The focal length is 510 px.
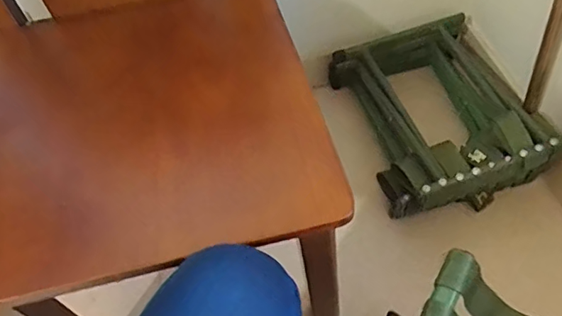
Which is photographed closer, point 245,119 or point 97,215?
point 97,215

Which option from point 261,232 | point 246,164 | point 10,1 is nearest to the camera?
point 261,232

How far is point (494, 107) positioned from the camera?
3.265ft

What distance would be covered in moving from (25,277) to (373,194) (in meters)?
0.705

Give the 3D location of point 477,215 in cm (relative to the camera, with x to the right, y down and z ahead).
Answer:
(38.2, 11.1, 98.4)

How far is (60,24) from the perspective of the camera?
74.3 cm

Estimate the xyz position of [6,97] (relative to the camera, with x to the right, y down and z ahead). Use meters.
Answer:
(-0.349, -0.077, 0.652)

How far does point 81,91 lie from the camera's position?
2.151 ft

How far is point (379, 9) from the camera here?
108.1 cm

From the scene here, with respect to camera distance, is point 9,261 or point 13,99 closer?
point 9,261

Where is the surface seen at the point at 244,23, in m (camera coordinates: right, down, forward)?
(-0.050, -0.187, 0.699)

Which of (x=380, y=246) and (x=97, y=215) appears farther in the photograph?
(x=380, y=246)

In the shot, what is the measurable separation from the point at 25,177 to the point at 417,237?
691 millimetres

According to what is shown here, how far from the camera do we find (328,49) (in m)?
1.140

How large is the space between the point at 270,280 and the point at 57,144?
12.58 inches

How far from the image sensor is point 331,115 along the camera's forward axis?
4.009ft

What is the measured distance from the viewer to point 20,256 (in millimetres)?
529

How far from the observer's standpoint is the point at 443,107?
111.9 cm

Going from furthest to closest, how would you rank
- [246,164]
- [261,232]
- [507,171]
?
[507,171] > [246,164] > [261,232]

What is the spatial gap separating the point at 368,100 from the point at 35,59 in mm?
645

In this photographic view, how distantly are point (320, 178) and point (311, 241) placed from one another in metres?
0.119

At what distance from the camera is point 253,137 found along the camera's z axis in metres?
0.589

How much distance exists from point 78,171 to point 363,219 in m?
0.598
